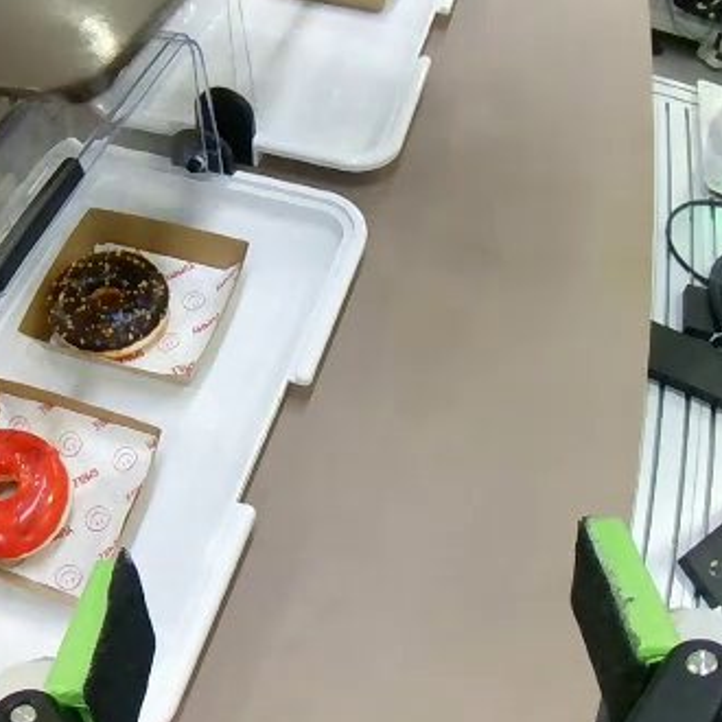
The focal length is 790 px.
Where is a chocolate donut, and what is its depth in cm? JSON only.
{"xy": [108, 298], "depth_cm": 59.6}
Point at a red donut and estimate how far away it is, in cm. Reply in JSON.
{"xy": [7, 493], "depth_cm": 50.8}
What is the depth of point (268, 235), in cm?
65.5
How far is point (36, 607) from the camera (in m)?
0.474
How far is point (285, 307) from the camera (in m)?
0.615
